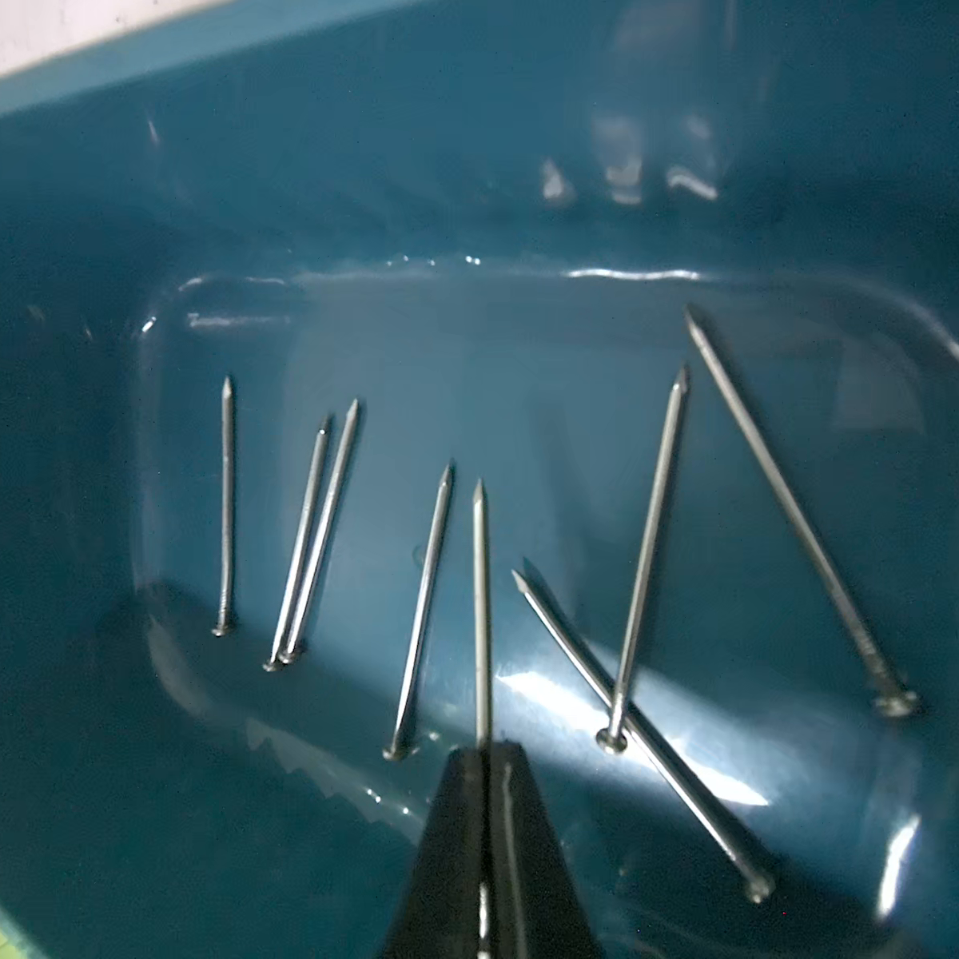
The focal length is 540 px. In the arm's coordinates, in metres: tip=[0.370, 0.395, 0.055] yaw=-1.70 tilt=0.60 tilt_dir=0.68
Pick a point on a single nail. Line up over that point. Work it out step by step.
Single nail: pixel (481, 597)
Going straight down, the gripper lands at: (545, 695)
Error right in the image ≈ -0.016 m
Error up in the image ≈ 0.020 m
Image right, in the arm's axes = (cos(yaw), sin(yaw)) = (cos(-1.70), sin(-1.70)) = (-0.129, -0.992)
Image up, in the arm's axes = (-sin(yaw), cos(yaw)) = (0.992, -0.129)
Move = error right · image right + error up · image up = -0.016 · (-0.129, -0.992) + 0.020 · (0.992, -0.129) = (0.022, 0.013) m
New position = tip + move = (0.370, 0.395) + (0.022, 0.013) = (0.392, 0.408) m
Length of the move = √(0.022² + 0.013²) = 0.026 m
Lined up already (within 0.02 m)? 0.026 ≥ 0.02, so no
